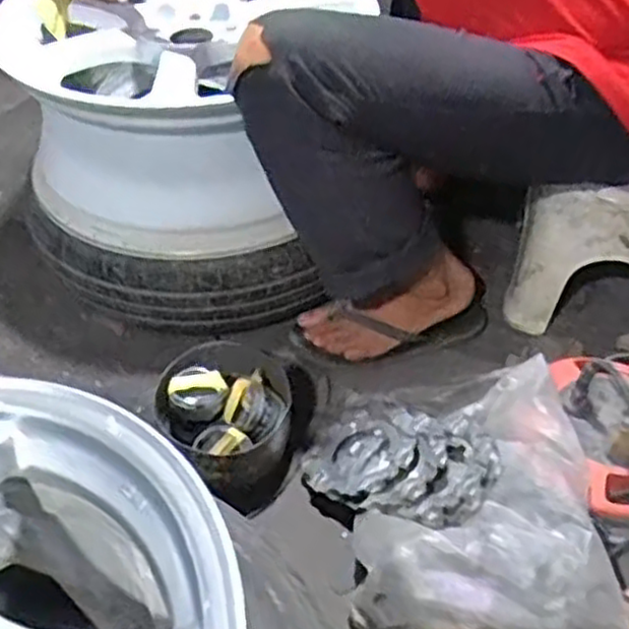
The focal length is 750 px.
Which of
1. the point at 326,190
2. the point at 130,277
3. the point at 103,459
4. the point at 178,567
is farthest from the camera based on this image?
the point at 130,277

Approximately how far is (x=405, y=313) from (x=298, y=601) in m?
0.444

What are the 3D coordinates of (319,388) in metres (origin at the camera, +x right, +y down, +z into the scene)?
(0.007, 0.092, 0.952)

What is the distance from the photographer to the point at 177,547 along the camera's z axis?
448 millimetres

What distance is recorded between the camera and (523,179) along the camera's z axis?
2.694 feet

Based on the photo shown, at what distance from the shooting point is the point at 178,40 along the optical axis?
37.39 inches

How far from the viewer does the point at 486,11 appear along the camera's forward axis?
78.8 cm

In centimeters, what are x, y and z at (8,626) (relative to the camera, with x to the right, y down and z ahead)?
(-16.3, 16.6, 41.8)

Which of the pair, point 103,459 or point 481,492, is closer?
point 103,459

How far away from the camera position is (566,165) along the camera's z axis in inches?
31.10

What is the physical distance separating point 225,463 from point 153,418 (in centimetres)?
12.2

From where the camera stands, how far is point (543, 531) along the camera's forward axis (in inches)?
28.32

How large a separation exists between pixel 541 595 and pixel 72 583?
40.5cm

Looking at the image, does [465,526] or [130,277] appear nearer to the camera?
[465,526]

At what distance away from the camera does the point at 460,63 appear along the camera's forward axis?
696 millimetres

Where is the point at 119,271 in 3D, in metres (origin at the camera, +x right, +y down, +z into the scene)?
(-0.242, -0.054, 0.943)

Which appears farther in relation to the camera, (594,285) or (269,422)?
(594,285)

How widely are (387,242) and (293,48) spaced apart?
25.0 centimetres

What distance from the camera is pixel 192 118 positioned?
775 millimetres

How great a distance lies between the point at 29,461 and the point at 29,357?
49.7cm

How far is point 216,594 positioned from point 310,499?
433 mm

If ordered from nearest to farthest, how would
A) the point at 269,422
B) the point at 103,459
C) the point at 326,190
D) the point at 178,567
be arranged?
the point at 178,567 < the point at 103,459 < the point at 326,190 < the point at 269,422

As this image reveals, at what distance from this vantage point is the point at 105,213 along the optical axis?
921mm
